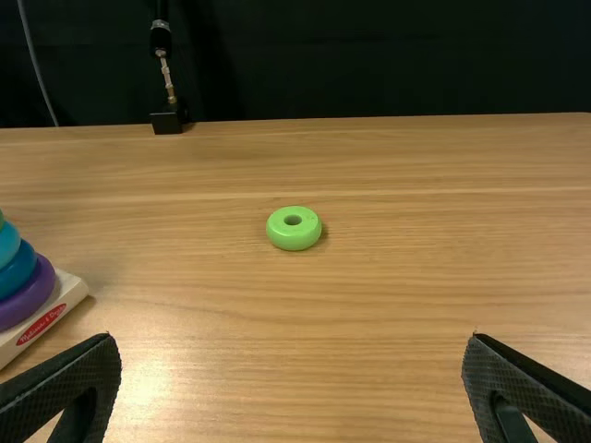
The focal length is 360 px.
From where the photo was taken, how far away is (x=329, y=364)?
24.4 centimetres

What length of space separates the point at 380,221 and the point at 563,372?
0.622ft

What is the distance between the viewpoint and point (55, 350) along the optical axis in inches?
10.31

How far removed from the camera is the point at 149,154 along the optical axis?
1.705 feet

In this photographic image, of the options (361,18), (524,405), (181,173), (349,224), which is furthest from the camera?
(361,18)

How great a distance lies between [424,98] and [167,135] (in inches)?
18.81

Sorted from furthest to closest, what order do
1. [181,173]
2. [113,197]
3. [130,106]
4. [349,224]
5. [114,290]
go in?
[130,106]
[181,173]
[113,197]
[349,224]
[114,290]

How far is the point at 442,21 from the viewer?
1.996 ft

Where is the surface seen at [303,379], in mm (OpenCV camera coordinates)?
(9, 104, 236)

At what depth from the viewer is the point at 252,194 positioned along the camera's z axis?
421 mm

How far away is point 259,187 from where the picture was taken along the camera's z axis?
1.418 feet

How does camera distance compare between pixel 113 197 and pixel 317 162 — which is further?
pixel 317 162

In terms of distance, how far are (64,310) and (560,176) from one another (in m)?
0.538

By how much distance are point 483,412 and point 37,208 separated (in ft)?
1.591

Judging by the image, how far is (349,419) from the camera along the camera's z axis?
0.214 m

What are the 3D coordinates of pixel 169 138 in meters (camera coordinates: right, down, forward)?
(-0.188, -0.132, 0.560)

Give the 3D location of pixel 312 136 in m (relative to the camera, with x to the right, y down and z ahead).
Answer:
(0.035, -0.133, 0.546)

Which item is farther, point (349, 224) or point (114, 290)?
point (349, 224)

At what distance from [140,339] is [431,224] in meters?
0.285

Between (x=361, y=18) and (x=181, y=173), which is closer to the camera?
(x=181, y=173)

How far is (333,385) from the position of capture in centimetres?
23.2

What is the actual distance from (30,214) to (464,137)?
0.576 metres

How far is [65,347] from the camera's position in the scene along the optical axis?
26.4 cm
